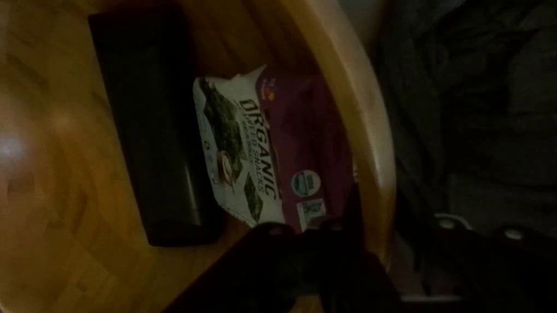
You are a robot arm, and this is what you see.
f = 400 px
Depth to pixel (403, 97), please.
0.699 metres.

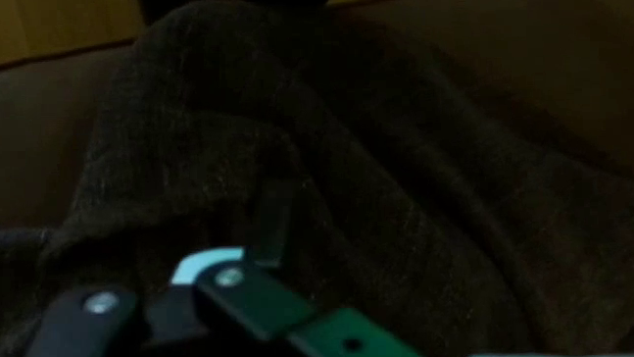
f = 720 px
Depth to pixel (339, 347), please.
0.094 metres.

